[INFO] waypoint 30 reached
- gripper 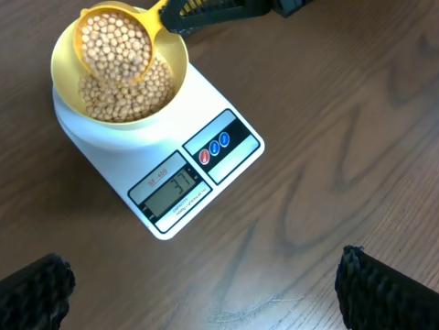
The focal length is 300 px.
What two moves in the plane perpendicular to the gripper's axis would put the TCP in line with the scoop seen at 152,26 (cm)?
left by 4.1 cm and up by 6.8 cm
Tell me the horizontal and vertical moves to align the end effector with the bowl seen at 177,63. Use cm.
left by 2.8 cm and up by 3.3 cm
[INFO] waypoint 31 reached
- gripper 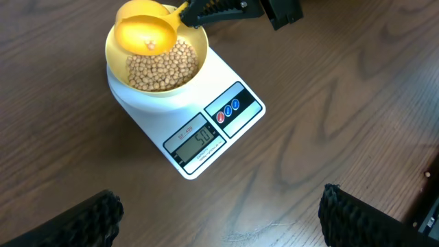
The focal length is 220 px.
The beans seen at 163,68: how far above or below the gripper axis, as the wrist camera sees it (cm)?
up by 1.0 cm
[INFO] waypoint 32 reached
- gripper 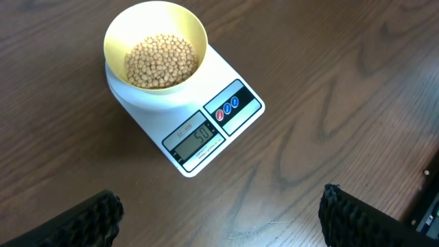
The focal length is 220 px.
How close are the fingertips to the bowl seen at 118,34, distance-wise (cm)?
25.5 cm
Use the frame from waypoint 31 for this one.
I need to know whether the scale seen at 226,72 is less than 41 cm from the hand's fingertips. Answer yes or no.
yes
